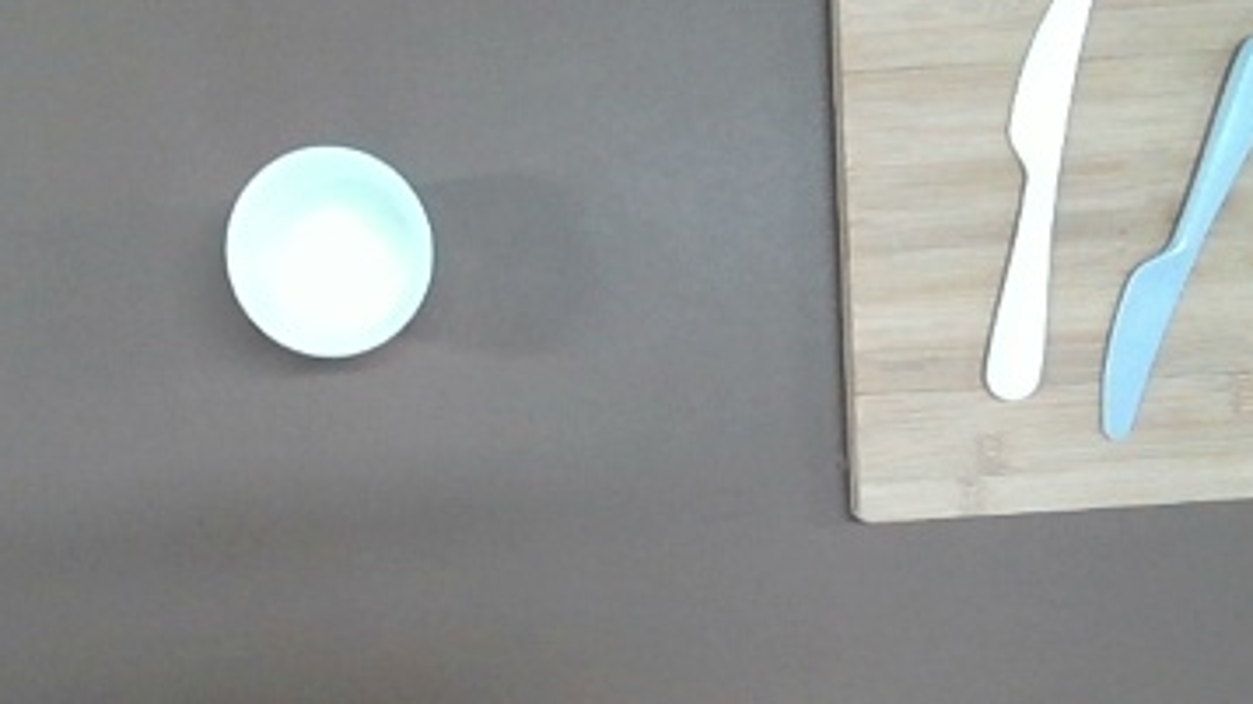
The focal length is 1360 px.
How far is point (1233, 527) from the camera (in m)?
0.59
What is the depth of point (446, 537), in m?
0.59
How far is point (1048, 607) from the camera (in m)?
0.59
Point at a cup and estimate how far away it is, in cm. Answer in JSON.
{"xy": [330, 250], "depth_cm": 55.2}
